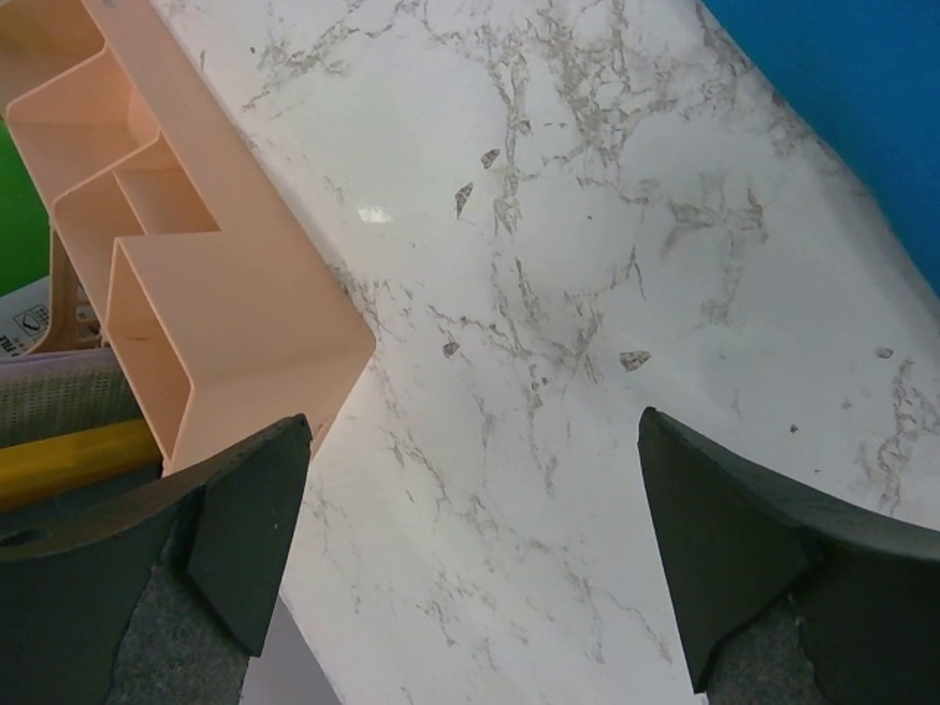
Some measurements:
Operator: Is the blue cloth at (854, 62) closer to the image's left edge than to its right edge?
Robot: no
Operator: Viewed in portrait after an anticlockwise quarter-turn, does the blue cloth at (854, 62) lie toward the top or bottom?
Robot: top
